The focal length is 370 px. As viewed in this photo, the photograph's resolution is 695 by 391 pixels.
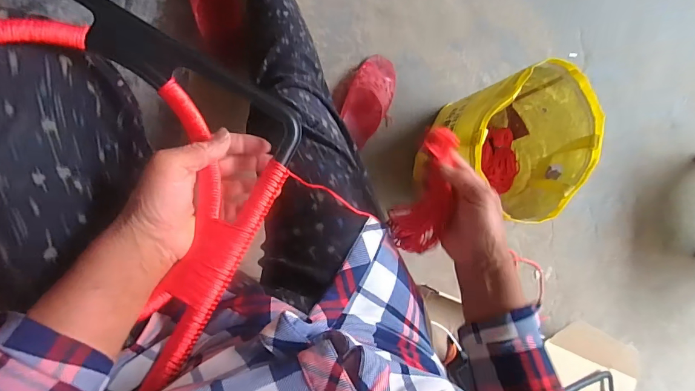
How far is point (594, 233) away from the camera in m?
0.881

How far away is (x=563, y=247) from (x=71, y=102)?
94.0 cm

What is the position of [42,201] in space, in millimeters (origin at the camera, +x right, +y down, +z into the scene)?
(-249, 5, 303)

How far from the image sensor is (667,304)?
91.6 centimetres

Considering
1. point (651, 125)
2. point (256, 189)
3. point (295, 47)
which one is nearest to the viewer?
point (256, 189)

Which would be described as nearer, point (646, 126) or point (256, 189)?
point (256, 189)

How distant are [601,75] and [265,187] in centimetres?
98.2

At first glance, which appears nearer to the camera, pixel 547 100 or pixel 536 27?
pixel 547 100

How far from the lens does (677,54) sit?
869mm

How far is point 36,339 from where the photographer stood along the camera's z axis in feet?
0.857

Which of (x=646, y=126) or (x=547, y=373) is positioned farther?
(x=646, y=126)

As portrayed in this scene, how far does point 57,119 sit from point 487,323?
0.451m

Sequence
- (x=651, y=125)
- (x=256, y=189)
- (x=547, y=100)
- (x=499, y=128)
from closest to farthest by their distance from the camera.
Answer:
(x=256, y=189), (x=547, y=100), (x=499, y=128), (x=651, y=125)

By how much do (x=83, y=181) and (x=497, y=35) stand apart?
2.891 ft

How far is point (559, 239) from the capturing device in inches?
34.05

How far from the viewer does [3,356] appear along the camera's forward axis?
0.253 m

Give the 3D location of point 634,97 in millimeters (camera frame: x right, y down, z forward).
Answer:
(684, -233, 888)

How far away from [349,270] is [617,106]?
2.936 ft

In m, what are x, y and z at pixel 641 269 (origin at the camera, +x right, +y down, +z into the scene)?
(0.701, 0.177, 0.886)

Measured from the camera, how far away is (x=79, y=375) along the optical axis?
27.0 cm

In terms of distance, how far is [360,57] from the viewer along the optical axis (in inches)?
32.00

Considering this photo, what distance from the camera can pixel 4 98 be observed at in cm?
29.6

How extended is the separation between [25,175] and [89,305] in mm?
121
